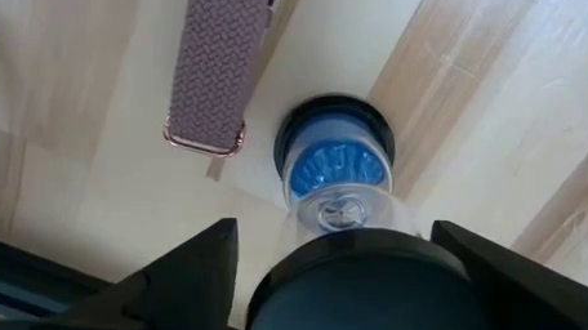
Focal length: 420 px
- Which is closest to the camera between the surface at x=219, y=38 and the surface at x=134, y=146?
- The closer one is the surface at x=219, y=38.
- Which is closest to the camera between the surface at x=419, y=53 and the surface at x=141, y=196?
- The closer one is the surface at x=419, y=53.
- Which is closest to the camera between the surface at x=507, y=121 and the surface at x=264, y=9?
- The closer one is the surface at x=264, y=9.
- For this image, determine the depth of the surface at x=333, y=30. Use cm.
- About 14.8 cm.
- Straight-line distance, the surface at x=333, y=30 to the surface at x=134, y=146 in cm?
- Approximately 9.0 cm.
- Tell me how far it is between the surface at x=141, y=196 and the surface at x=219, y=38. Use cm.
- It comes to 8.3 cm.
